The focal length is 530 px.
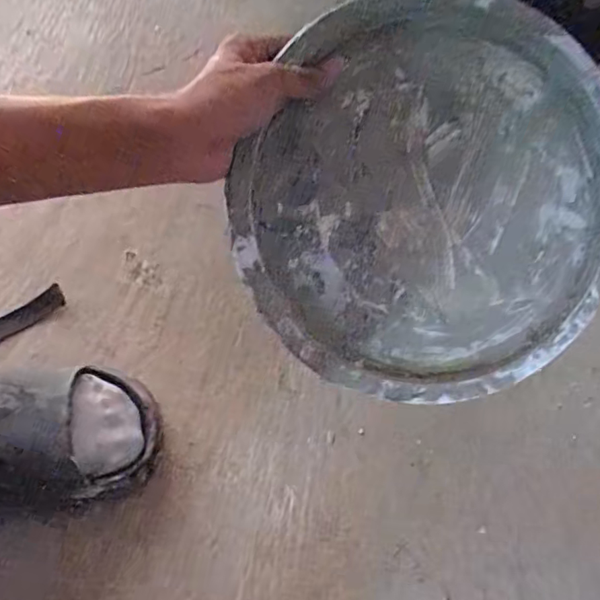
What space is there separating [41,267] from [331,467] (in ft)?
1.236

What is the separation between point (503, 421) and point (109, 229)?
0.444m

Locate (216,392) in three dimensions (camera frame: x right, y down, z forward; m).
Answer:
(-0.074, 0.082, 0.470)

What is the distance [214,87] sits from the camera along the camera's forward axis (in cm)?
33.4

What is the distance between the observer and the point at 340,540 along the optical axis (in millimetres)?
403

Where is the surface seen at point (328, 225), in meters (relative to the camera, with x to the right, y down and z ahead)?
(0.021, -0.056, 0.393)

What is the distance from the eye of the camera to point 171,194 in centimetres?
57.2

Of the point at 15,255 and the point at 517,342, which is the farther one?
the point at 15,255

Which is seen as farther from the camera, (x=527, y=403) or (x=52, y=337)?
(x=52, y=337)

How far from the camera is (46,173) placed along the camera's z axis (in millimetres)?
354

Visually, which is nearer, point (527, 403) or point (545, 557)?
point (545, 557)

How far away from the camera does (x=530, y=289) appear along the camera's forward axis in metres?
0.406

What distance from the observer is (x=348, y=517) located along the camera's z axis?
411 millimetres

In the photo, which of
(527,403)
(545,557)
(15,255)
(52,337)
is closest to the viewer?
(545,557)

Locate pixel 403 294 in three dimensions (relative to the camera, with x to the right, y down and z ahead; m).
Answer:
(0.080, -0.004, 0.403)

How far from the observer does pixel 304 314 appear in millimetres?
392

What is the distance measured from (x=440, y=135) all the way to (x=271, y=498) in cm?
31.1

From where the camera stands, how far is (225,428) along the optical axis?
1.496ft

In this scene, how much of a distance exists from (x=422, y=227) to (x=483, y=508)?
22.7 cm

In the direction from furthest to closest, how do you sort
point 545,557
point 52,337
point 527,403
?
1. point 52,337
2. point 527,403
3. point 545,557

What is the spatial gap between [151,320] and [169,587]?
0.236 meters

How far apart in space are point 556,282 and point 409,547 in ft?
0.770

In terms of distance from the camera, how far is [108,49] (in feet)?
2.430
